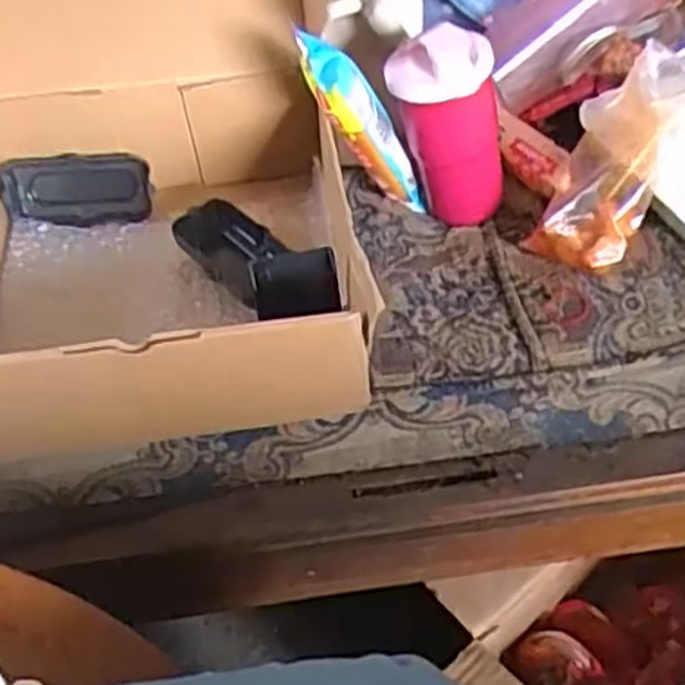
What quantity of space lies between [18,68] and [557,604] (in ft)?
3.18

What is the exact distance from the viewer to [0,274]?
0.68 metres

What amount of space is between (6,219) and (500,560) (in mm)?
448

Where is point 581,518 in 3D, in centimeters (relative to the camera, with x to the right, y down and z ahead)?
(16.5, 12.1, 61.5)

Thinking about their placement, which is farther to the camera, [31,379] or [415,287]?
[415,287]

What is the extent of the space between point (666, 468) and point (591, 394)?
0.07 m

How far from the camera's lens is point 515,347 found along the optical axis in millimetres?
606

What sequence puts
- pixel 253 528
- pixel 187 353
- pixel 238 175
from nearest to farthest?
pixel 187 353, pixel 253 528, pixel 238 175

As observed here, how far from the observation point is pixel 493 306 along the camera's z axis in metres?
0.64

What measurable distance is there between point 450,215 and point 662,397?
21.5 centimetres

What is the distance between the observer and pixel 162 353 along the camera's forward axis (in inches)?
19.74

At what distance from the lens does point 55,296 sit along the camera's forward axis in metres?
0.67

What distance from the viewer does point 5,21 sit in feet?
3.59

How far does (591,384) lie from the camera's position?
0.59 meters

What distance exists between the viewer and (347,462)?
0.60 metres

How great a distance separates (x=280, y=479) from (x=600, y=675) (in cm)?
34.3

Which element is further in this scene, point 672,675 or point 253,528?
point 672,675

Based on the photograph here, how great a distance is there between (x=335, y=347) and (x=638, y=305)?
0.793ft

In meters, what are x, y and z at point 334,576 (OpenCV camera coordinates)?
(-0.006, 0.162, 0.621)

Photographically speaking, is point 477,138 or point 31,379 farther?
point 477,138

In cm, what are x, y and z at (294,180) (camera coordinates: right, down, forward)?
(-3.8, -12.8, 70.5)

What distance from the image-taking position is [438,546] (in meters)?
0.61

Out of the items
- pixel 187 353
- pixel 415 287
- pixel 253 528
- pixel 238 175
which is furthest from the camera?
pixel 238 175
